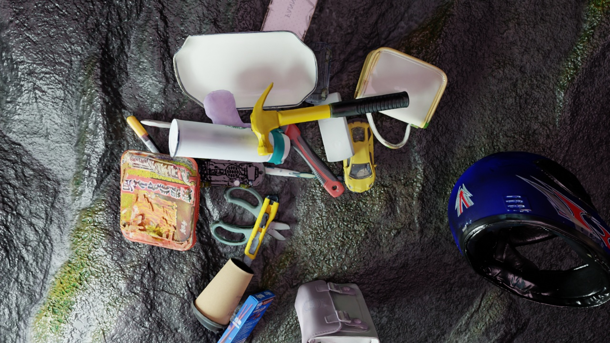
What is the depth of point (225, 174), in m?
0.867
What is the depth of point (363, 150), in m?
0.882
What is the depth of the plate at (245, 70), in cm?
82.1
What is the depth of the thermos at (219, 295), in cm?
92.5
